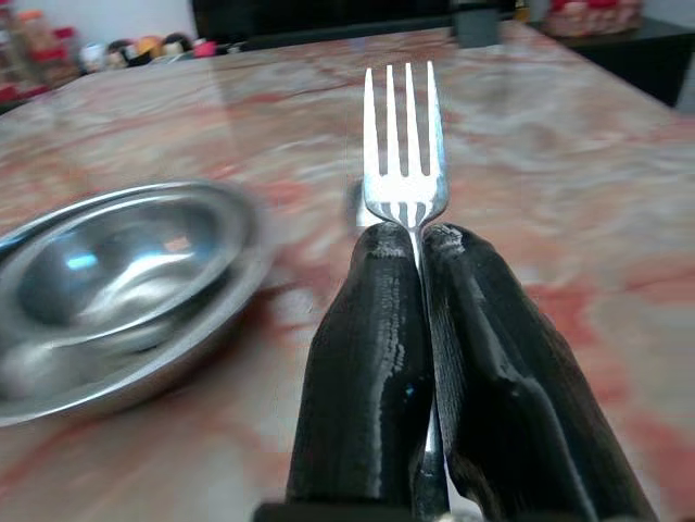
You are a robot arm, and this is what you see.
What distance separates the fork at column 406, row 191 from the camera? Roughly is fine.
Close to 12 centimetres.
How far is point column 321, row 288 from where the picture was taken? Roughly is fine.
25 centimetres, roughly.
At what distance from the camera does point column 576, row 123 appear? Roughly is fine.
About 40 centimetres.
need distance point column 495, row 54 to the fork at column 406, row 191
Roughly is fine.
Best guess: 62 centimetres.
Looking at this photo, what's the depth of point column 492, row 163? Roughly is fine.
That's 36 centimetres.
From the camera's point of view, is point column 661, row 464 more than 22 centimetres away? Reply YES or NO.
NO
